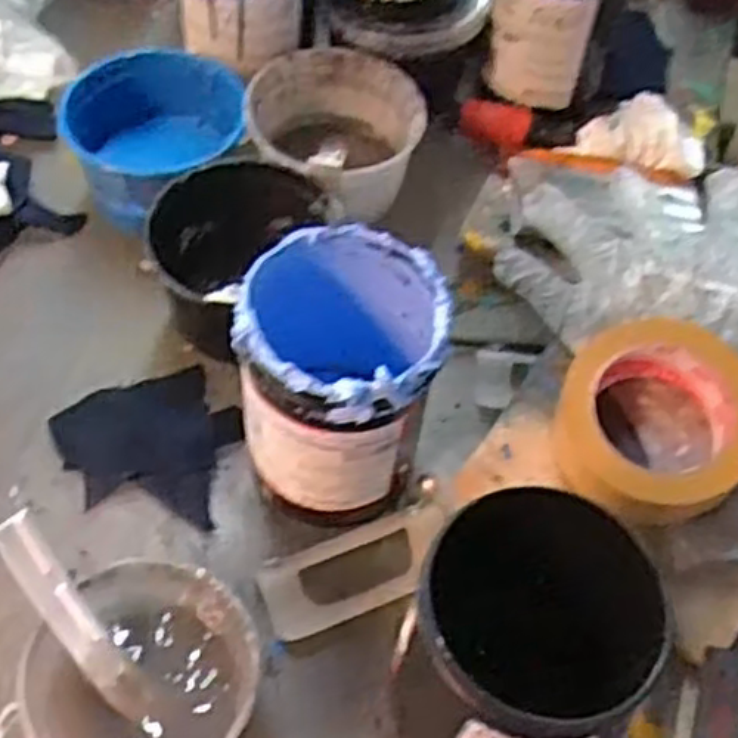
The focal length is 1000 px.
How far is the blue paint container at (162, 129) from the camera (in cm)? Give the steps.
Endpoints: (94, 203), (238, 76)
Actual size ≈ 14.1 cm
Size in the image = √((238 - 94)² + (203 - 76)²) = 192 px
Depth = focal length · actual size / size in the image = 1000 · 14.1 / 192 = 73.4 cm
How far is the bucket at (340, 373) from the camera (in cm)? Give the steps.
Endpoints: (340, 224), (340, 525)
Actual size ≈ 17.3 cm
Size in the image = 525 - 224 = 301 px
Depth = focal length · actual size / size in the image = 1000 · 17.3 / 301 = 57.5 cm
